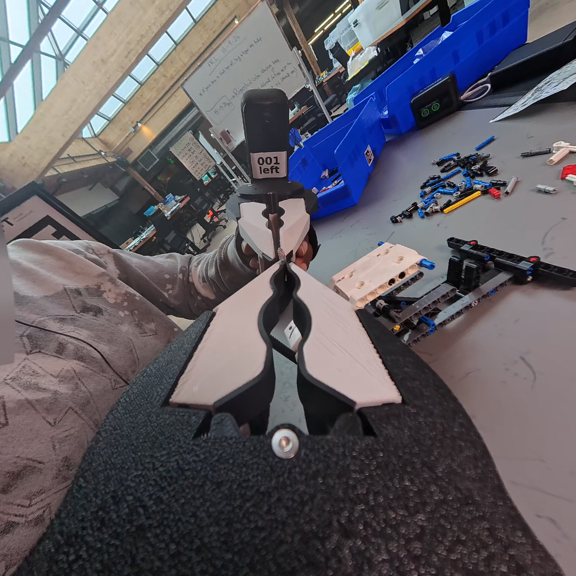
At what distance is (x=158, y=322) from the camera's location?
391mm

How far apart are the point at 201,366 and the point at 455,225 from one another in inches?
11.93

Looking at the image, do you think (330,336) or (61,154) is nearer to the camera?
(330,336)

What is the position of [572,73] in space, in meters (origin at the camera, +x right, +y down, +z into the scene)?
(0.346, -0.261, 0.294)

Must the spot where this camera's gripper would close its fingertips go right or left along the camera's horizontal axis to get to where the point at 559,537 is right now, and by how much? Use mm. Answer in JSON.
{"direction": "right", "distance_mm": 121}

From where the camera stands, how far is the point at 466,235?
250mm

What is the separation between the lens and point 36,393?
0.761ft

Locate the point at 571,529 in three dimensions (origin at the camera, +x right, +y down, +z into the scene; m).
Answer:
(0.125, 0.107, 0.107)

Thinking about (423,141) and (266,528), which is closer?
(266,528)

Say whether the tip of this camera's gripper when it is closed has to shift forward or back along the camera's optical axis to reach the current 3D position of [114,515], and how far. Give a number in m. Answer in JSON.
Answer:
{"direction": "back", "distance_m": 0.111}

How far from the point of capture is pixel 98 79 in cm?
424.0

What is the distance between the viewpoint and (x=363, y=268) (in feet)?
0.592

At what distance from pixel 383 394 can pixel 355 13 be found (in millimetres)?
4956

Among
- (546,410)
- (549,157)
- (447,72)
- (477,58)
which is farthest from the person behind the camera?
(477,58)

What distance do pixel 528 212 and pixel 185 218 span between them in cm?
503.4

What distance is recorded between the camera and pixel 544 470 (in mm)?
122

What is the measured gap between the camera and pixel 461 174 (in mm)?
323

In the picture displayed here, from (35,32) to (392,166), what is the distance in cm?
672.4

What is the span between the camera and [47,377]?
0.246m

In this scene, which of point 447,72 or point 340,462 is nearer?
point 340,462

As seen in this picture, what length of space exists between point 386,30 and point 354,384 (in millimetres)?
4915

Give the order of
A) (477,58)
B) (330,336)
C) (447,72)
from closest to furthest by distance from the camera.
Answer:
(330,336)
(447,72)
(477,58)

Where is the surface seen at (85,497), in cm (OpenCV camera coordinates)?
(-3.9, 4.1, 4.7)

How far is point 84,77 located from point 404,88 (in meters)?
6.230

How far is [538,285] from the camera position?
17.9 cm

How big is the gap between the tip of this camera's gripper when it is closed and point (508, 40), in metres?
0.704

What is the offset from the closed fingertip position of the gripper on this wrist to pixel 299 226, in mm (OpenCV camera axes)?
(9, -35, 41)
